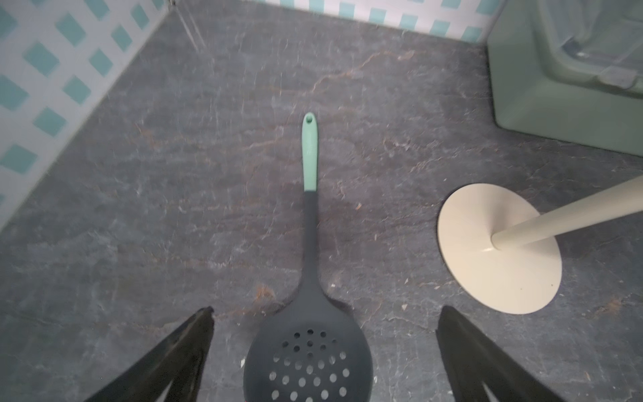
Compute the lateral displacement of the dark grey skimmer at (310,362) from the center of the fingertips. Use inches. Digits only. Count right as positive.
-0.5
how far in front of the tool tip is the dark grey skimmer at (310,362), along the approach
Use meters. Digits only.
0.055
